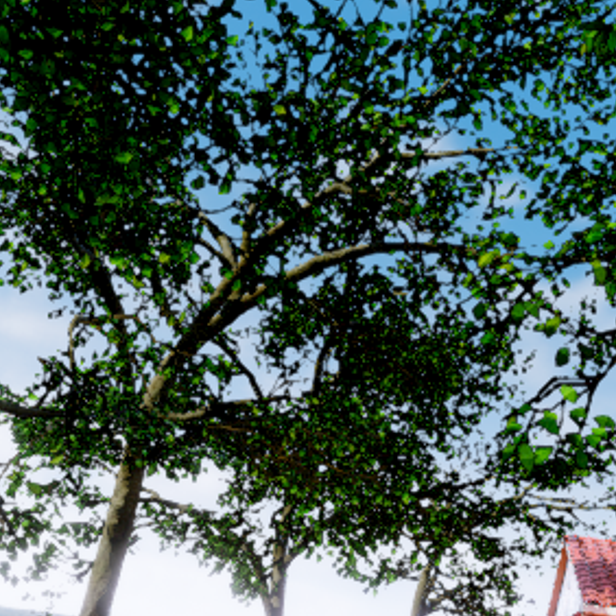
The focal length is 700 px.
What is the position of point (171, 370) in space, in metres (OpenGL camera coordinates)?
(-1.48, -0.80, -8.32)

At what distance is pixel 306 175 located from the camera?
4.53m

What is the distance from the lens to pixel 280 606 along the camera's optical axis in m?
21.0

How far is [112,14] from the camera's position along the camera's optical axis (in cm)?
343

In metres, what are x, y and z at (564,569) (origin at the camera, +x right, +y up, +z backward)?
(9.54, -9.70, -23.53)

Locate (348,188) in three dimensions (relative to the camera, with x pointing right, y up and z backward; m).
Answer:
(0.87, 2.03, -13.63)

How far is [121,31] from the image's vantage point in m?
3.51

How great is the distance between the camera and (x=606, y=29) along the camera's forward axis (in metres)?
4.20

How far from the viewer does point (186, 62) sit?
327 cm

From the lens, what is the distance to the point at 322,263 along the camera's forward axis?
1563 cm

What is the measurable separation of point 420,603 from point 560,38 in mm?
25640

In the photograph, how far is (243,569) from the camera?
1780 cm

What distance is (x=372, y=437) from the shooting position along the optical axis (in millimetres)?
10545
